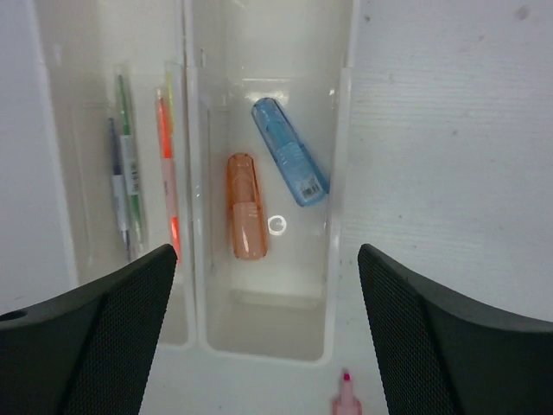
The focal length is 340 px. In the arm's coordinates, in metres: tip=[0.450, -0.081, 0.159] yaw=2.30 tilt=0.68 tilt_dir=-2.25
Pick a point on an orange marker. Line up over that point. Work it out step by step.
Orange marker: at (167, 187)
Spot straight below the gripper: (289, 212)
Error right in the image ~ -0.104 m
Error up in the image ~ 0.020 m
Image right, in the arm's axes = (cos(yaw), sin(yaw)) = (cos(2.30), sin(2.30)) = (-0.666, 0.746)
Image up, in the arm's axes = (-sin(yaw), cos(yaw)) = (-0.746, -0.666)
Move = error right * image right + error up * image up = -0.104 * (-0.666, 0.746) + 0.020 * (-0.746, -0.666) = (0.054, -0.091) m
Goal = tip + move = (0.450, -0.081) + (0.054, -0.091) = (0.504, -0.172) m
Distance to move = sqrt(0.054**2 + (-0.091)**2) = 0.106 m
Lined up before the move (within 0.02 m)? 0.106 >= 0.02, so no
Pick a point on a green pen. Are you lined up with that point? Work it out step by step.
Green pen: at (128, 163)
Spot straight below the gripper: (289, 212)
Error right in the image ~ -0.135 m
Error up in the image ~ 0.039 m
Image right, in the arm's axes = (cos(yaw), sin(yaw)) = (cos(2.30), sin(2.30)) = (-0.666, 0.746)
Image up, in the arm's axes = (-sin(yaw), cos(yaw)) = (-0.746, -0.666)
Move = error right * image right + error up * image up = -0.135 * (-0.666, 0.746) + 0.039 * (-0.746, -0.666) = (0.061, -0.127) m
Goal = tip + move = (0.450, -0.081) + (0.061, -0.127) = (0.511, -0.208) m
Distance to move = sqrt(0.061**2 + (-0.127)**2) = 0.141 m
Lined up (within 0.02 m)? 0.141 >= 0.02, so no
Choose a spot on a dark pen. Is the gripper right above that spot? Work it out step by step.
Dark pen: at (116, 187)
Spot straight below the gripper: (289, 212)
Error right in the image ~ -0.148 m
Error up in the image ~ 0.019 m
Image right, in the arm's axes = (cos(yaw), sin(yaw)) = (cos(2.30), sin(2.30)) = (-0.666, 0.746)
Image up, in the arm's axes = (-sin(yaw), cos(yaw)) = (-0.746, -0.666)
Move = error right * image right + error up * image up = -0.148 * (-0.666, 0.746) + 0.019 * (-0.746, -0.666) = (0.084, -0.123) m
Goal = tip + move = (0.450, -0.081) + (0.084, -0.123) = (0.534, -0.204) m
Distance to move = sqrt(0.084**2 + (-0.123)**2) = 0.149 m
Lined up (within 0.02 m)? 0.149 >= 0.02, so no
